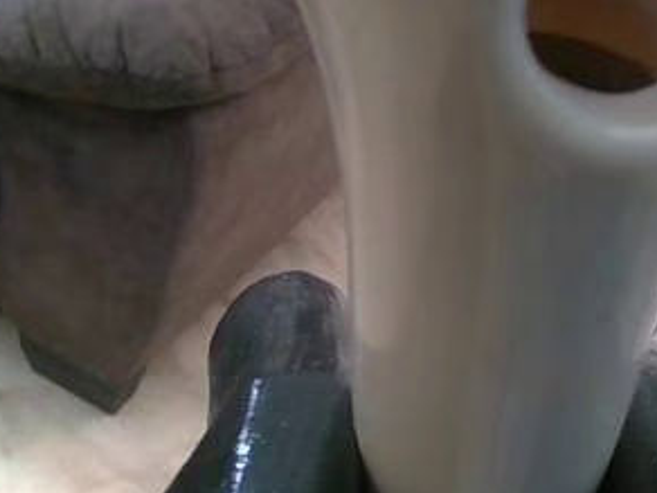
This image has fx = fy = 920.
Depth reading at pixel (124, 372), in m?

0.958

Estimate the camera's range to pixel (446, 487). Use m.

0.066

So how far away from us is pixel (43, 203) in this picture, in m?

0.871

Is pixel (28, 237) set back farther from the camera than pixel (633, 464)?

Yes.

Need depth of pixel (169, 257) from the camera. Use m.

0.853

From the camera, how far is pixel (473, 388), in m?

0.060

